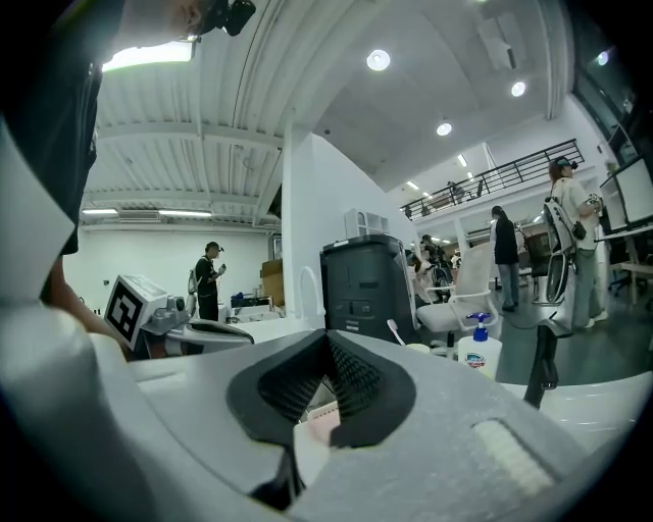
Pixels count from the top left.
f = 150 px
From the lens, point <330, 183> is about 2.52 metres away.
In this image, the depth of point <294, 148> is roughly 1.24 metres.
Point <419, 129> appears at a camera distance of 3.86 metres.
The camera sees point <271, 217> at a depth of 3.69 metres.
As far as I can tell, point <394, 223> is 3.40 metres from the camera.
The real-world distance between point <192, 189> and point <394, 223> is approximately 4.39 metres.
